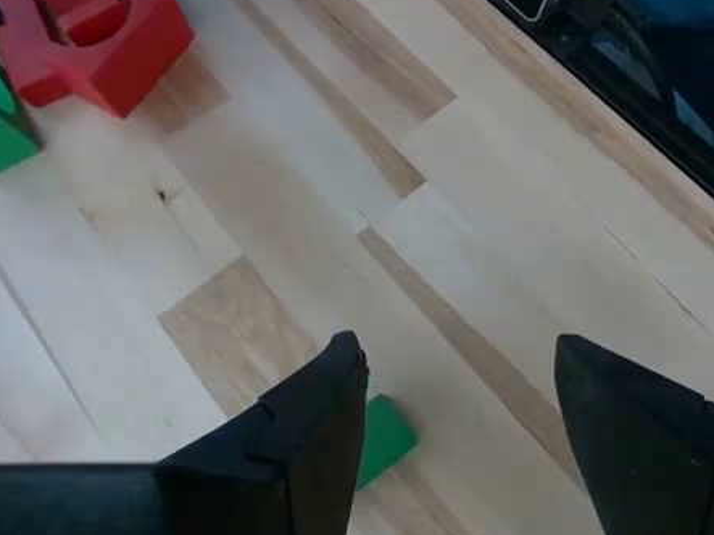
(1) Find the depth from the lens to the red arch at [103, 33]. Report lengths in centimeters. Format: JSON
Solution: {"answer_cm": 27.9}
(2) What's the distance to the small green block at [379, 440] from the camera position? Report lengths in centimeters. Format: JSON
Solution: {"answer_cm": 19.7}
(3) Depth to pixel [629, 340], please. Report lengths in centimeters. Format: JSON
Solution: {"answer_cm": 21.3}
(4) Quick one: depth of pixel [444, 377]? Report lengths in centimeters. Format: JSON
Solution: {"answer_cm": 21.6}
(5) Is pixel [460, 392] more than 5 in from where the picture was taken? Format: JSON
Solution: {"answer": true}
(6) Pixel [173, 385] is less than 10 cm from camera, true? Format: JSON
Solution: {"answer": false}
